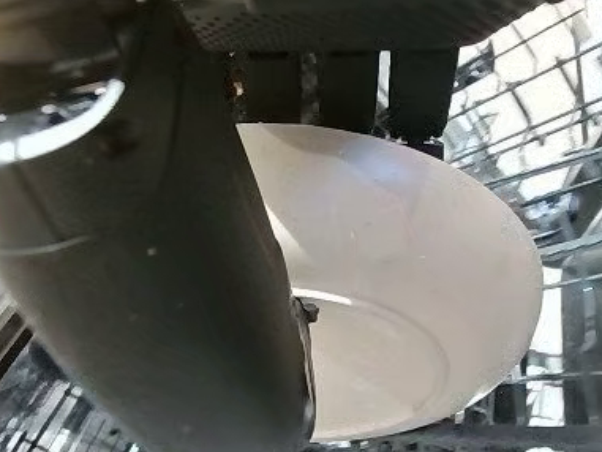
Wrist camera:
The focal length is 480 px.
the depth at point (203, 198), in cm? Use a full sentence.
From the lens, point (203, 198) is about 5.8cm away.
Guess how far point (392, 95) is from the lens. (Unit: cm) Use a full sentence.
Point (392, 95) appears at a camera distance of 12.1cm.
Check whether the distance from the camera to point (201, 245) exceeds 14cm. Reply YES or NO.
NO.
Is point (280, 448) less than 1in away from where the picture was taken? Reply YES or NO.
NO.
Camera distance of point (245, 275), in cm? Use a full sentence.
Seen from the camera, point (245, 275) lies at a depth of 6.8cm.
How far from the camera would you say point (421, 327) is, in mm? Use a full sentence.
Point (421, 327) lies at roughly 113mm from the camera.
